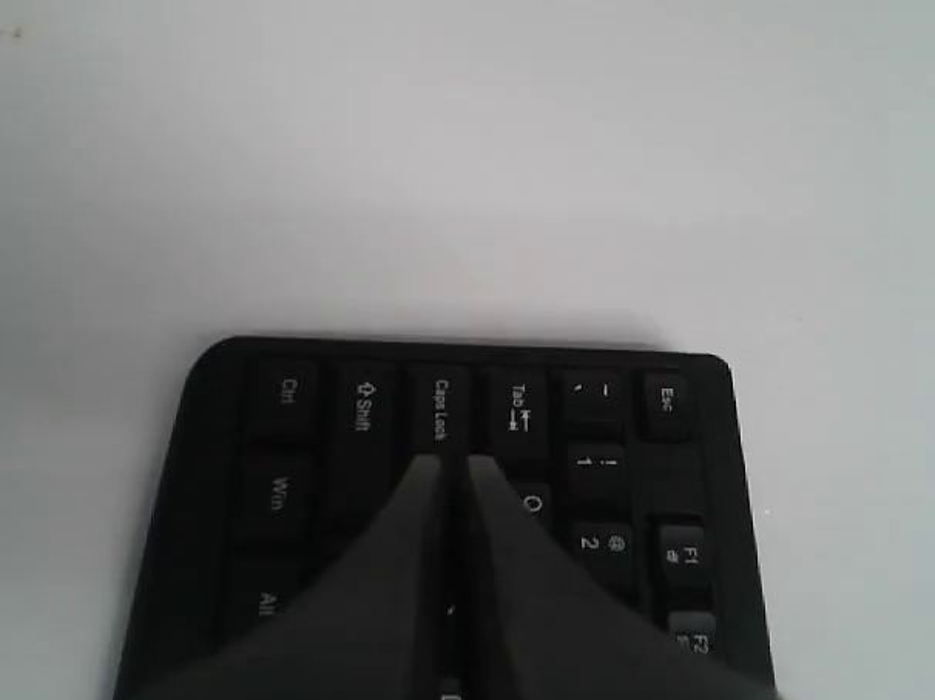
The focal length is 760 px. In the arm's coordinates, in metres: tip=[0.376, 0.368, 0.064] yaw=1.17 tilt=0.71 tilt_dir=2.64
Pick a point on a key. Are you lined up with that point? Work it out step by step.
Key: at (438, 386)
Where the gripper would land if lowered straight down: (415, 575)
Gap right in the picture ~ 0.004 m
Gap up in the picture ~ 0.043 m
Picture right, in the arm's axes = (cos(yaw), sin(yaw)) = (cos(1.17), sin(1.17)) = (0.390, 0.921)
Picture up, in the arm's axes = (-sin(yaw), cos(yaw)) = (-0.921, 0.390)
Move = gap right * picture right + gap up * picture up = 0.004 * (0.390, 0.921) + 0.043 * (-0.921, 0.390) = (-0.038, 0.020) m
Goal = tip + move = (0.376, 0.368) + (-0.038, 0.020) = (0.338, 0.388) m
Distance to move = sqrt((-0.038)**2 + 0.020**2) = 0.043 m
Lined up (within 0.02 m)? 0.043 >= 0.02, so no
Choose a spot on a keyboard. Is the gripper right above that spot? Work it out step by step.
Keyboard: at (614, 443)
Where the gripper would land if lowered straight down: (415, 575)
Gap right in the picture ~ 0.047 m
Gap up in the picture ~ 0.031 m
Picture right, in the arm's axes = (cos(yaw), sin(yaw)) = (cos(1.17), sin(1.17)) = (0.390, 0.921)
Picture up, in the arm's axes = (-sin(yaw), cos(yaw)) = (-0.921, 0.390)
Move = gap right * picture right + gap up * picture up = 0.047 * (0.390, 0.921) + 0.031 * (-0.921, 0.390) = (-0.010, 0.055) m
Goal = tip + move = (0.376, 0.368) + (-0.010, 0.055) = (0.366, 0.423) m
Distance to move = sqrt((-0.010)**2 + 0.055**2) = 0.056 m
Lined up (within 0.02 m)? 0.056 >= 0.02, so no
